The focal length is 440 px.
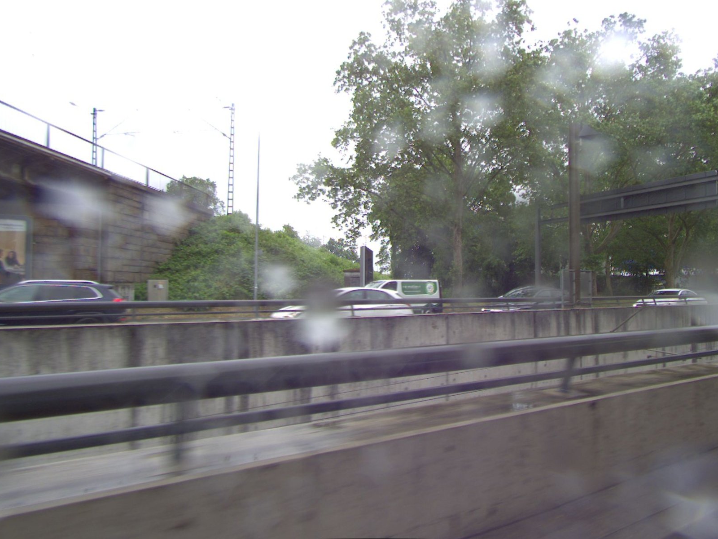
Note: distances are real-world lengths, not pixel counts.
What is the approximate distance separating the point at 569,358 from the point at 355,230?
17.0 metres

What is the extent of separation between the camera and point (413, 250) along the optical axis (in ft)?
232

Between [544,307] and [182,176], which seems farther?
[182,176]

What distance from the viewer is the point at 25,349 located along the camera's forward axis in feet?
25.4

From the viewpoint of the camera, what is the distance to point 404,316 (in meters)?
11.4

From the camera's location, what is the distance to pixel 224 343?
366 inches

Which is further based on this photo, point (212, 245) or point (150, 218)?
point (212, 245)

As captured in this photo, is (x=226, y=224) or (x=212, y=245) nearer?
(x=212, y=245)

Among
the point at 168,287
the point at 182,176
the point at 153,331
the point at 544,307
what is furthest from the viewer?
the point at 182,176

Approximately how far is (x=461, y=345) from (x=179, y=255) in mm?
18510

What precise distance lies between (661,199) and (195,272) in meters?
26.4

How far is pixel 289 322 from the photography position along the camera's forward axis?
9.96 metres

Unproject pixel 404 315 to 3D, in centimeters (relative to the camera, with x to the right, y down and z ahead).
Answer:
(120, 114, 1142)

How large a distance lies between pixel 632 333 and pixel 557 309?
450 centimetres

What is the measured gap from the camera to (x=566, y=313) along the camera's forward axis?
14533 mm

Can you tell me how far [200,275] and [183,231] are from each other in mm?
5917

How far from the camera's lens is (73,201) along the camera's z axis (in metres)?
19.9

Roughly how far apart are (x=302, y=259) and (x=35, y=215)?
54.2ft

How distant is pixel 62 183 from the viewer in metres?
19.3

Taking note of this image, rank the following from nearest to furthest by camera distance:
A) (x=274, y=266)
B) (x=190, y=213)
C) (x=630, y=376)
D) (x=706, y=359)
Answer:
(x=630, y=376), (x=706, y=359), (x=274, y=266), (x=190, y=213)

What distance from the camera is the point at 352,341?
1071 centimetres

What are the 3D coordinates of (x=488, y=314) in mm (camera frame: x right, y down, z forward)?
(3830, 1278, 12811)

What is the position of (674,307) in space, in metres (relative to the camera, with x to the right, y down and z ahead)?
(13.14, 1.51, 17.78)
